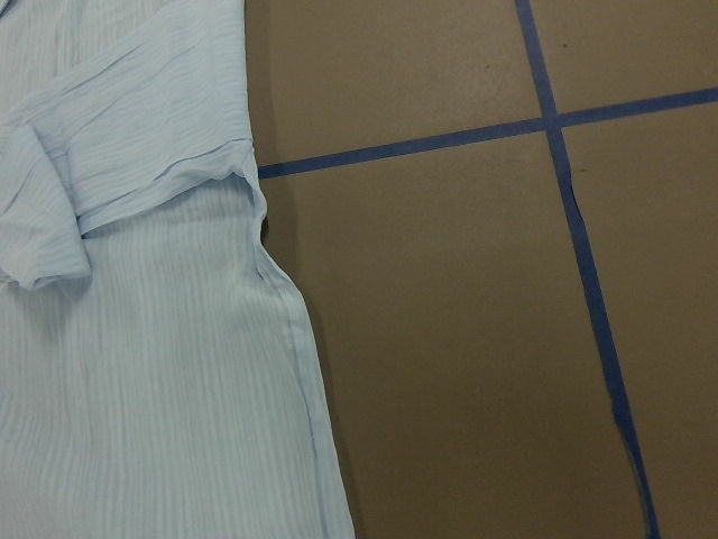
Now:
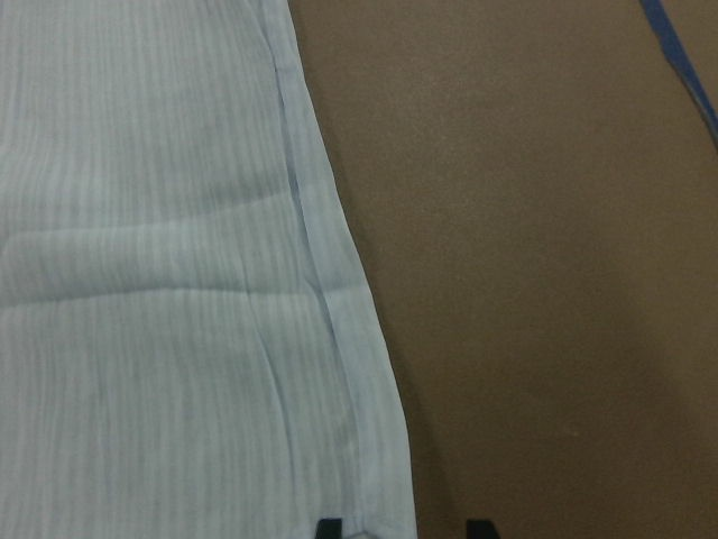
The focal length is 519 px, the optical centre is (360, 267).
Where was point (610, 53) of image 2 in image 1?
[568, 408]
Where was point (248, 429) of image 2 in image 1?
out of view
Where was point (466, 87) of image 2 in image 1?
[452, 438]
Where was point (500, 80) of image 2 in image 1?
[479, 433]
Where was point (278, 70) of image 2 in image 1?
[311, 419]
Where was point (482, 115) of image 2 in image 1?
[464, 468]
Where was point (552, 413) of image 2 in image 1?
out of view
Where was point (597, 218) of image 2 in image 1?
out of view
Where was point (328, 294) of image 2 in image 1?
out of view
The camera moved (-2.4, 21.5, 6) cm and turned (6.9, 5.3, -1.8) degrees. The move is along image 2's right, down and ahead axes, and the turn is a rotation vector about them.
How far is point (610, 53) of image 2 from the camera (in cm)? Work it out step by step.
Same point in image 1: (568, 408)
Lens distortion: small
Without the rotation = (568, 408) rotated by (-6.9, -5.3, 1.8) degrees = (516, 478)
Disparity in y = 478 - 53 = 425 px
Pixels from centre = 478 - 267 = 211 px
Depth = (focal length × move down - pixels from centre × move ahead) / disparity = (519 × 21.5 - 211 × 6) / 425 = (11158.5 - 1266) / 425 = 9892.5 / 425 = 23.3 cm
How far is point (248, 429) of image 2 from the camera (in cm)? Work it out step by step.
Same point in image 1: out of view, so can't triangulate
Depth by eye ≈ 17.3 cm
